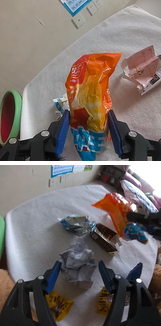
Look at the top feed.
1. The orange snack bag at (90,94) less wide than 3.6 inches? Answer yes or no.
Yes
